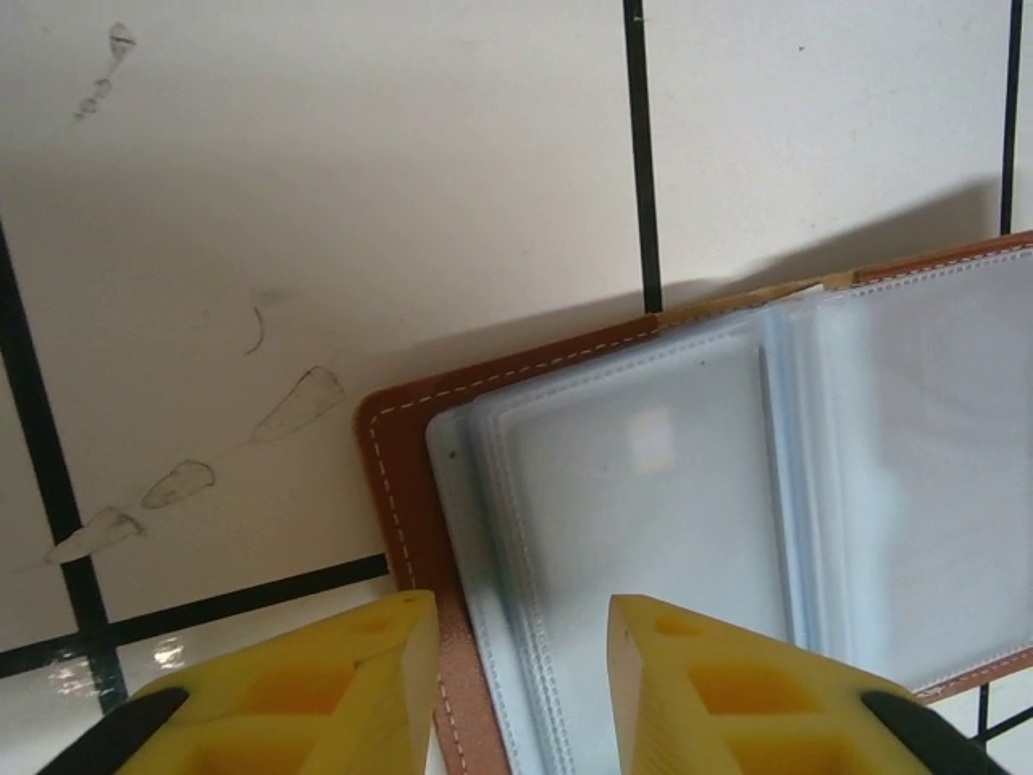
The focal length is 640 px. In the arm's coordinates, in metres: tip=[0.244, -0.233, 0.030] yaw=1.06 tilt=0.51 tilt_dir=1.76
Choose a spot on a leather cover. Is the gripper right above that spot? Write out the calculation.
Leather cover: at (393, 418)
Spot straight below the gripper: (494, 591)
Error right in the picture ≈ -0.015 m
Error up in the picture ≈ 0.029 m
Picture right, in the arm's axes = (cos(yaw), sin(yaw)) = (cos(1.06), sin(1.06)) = (0.489, 0.872)
Picture up, in the arm's axes = (-sin(yaw), cos(yaw)) = (-0.872, 0.489)
Move = error right × picture right + error up × picture up = -0.015 × (0.489, 0.872) + 0.029 × (-0.872, 0.489) = (-0.033, 0.001) m
New position = tip + move = (0.244, -0.233) + (-0.033, 0.001) = (0.211, -0.232) m
Length of the move = √((-0.033)² + 0.001²) = 0.033 m
Lined up (within 0.02 m)? 0.033 ≥ 0.02, so no
